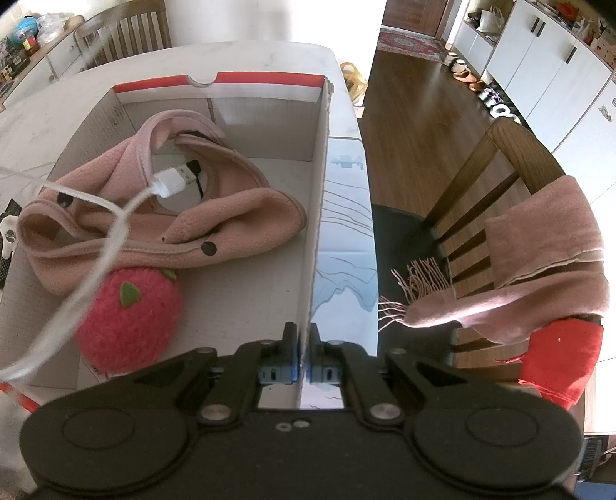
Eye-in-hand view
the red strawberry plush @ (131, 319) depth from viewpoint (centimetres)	14
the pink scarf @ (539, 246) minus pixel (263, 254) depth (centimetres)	7
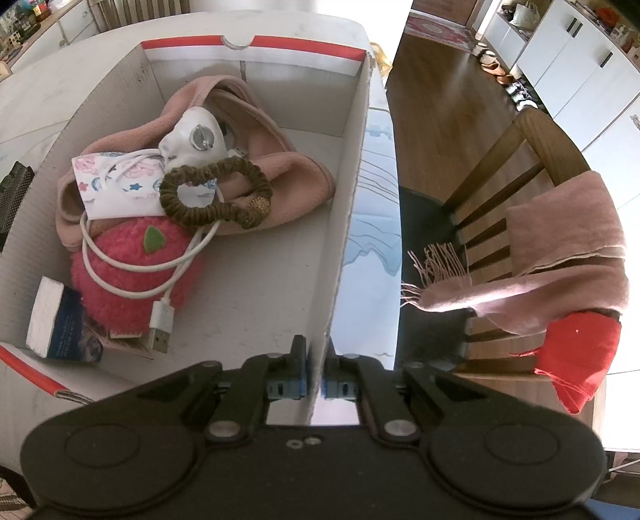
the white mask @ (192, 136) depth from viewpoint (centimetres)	17
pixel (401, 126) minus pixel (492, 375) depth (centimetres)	82
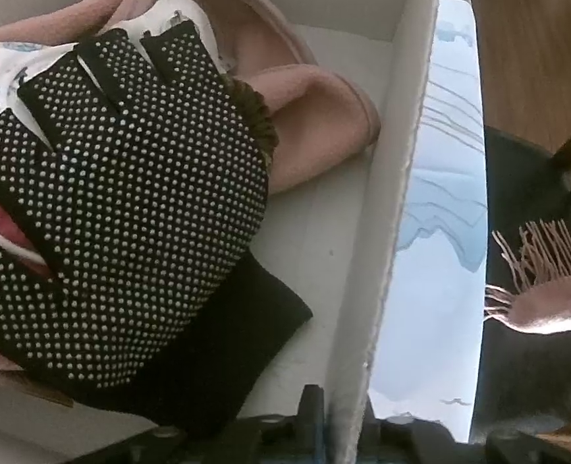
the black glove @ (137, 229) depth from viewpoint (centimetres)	17
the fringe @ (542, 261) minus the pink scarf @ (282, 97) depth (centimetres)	32
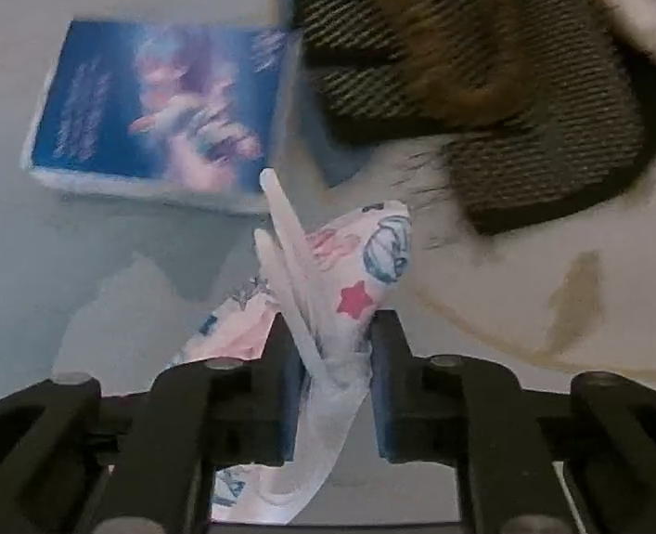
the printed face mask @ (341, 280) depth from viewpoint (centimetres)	14
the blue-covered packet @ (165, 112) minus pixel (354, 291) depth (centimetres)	5
